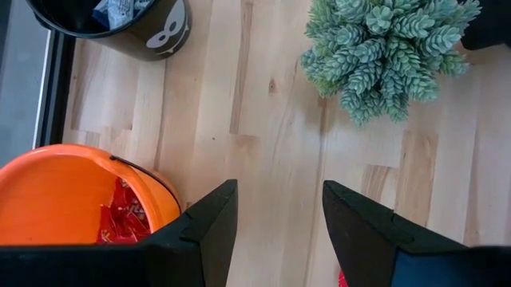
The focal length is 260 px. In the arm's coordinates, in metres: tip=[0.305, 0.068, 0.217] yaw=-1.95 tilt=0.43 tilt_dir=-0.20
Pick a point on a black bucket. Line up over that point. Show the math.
Black bucket: pixel (149, 38)
Spot straight below the gripper: (280, 173)
Gap right in the picture ≈ -0.137 m
Gap up in the picture ≈ 0.144 m
Picture right, in the arm's axes = (cos(yaw), sin(yaw)) = (cos(-1.95), sin(-1.95)) = (-0.370, -0.929)
Picture up, in the arm's axes = (-sin(yaw), cos(yaw)) = (0.929, -0.370)
Move = gap right × picture right + gap up × picture up = -0.137 × (-0.370, -0.929) + 0.144 × (0.929, -0.370) = (0.184, 0.074) m
New position = tip + move = (0.305, 0.068) + (0.184, 0.074) = (0.489, 0.142) m
Distance to move = √(0.184² + 0.074²) = 0.198 m
Lined up before the move (within 0.02 m)? 0.198 ≥ 0.02, so no
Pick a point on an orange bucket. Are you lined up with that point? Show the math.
Orange bucket: pixel (57, 182)
Spot straight below the gripper: (280, 173)
Gap right in the picture ≈ -0.220 m
Gap up in the picture ≈ -0.007 m
Picture right, in the arm's axes = (cos(yaw), sin(yaw)) = (cos(-1.95), sin(-1.95)) = (-0.370, -0.929)
Picture up, in the arm's axes = (-sin(yaw), cos(yaw)) = (0.929, -0.370)
Move = gap right × picture right + gap up × picture up = -0.220 × (-0.370, -0.929) + (-0.007) × (0.929, -0.370) = (0.075, 0.207) m
New position = tip + move = (0.305, 0.068) + (0.075, 0.207) = (0.380, 0.275) m
Distance to move = √(0.075² + 0.207²) = 0.220 m
Lined up (within 0.02 m)? 0.220 ≥ 0.02, so no
